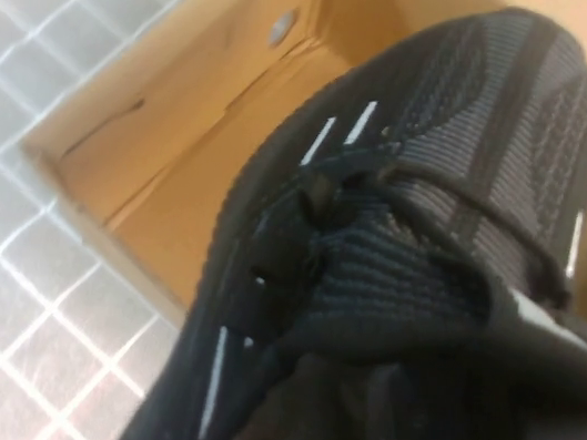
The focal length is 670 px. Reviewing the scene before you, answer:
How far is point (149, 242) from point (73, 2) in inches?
7.07

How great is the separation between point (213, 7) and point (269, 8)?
0.055 m

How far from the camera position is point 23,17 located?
1.470ft

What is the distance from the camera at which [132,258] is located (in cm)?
27.1

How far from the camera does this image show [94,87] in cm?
30.1

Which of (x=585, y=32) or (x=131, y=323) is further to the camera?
(x=131, y=323)

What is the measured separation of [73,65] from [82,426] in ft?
0.755

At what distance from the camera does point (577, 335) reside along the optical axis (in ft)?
0.351

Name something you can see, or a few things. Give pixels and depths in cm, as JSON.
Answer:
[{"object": "box floor", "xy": [180, 204], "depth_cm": 41.4}]

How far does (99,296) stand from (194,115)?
122mm

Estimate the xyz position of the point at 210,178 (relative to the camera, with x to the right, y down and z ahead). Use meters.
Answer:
(-0.053, -0.026, 0.421)

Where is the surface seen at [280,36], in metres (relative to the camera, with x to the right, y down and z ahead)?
(-0.009, -0.116, 0.423)

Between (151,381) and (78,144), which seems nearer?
(78,144)

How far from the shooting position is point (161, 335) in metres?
0.387

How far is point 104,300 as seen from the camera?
0.391 meters

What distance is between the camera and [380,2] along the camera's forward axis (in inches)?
15.39

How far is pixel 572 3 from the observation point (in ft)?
1.156

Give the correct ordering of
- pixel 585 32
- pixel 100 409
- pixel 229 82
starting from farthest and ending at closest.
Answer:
pixel 229 82
pixel 100 409
pixel 585 32
